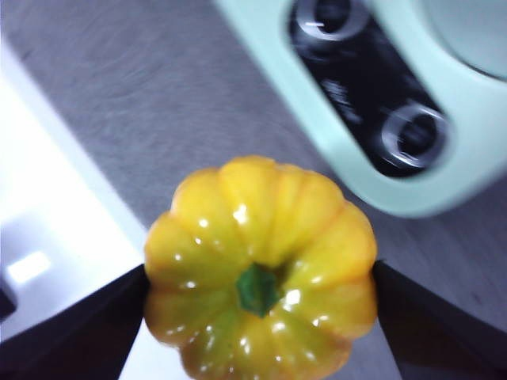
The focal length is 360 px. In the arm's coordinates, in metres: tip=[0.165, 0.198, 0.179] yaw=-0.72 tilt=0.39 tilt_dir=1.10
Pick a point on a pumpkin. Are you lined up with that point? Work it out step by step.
Pumpkin: pixel (262, 265)
Going straight down, the gripper lands at: (262, 274)
Offset right in the image ≈ 0.002 m
Offset up in the image ≈ 0.008 m
Image right, in the arm's axes = (cos(yaw), sin(yaw)) = (cos(-0.72), sin(-0.72)) = (0.752, -0.659)
Image up, in the arm's axes = (-sin(yaw), cos(yaw)) = (0.659, 0.752)
Move = offset right × image right + offset up × image up = 0.002 × (0.752, -0.659) + 0.008 × (0.659, 0.752) = (0.007, 0.005) m
Target = tip + move = (0.165, 0.198) + (0.007, 0.005) = (0.172, 0.203) m
Length of the move = √(0.007² + 0.005²) = 0.009 m
Lined up (within 0.02 m)? 0.009 < 0.02, so yes
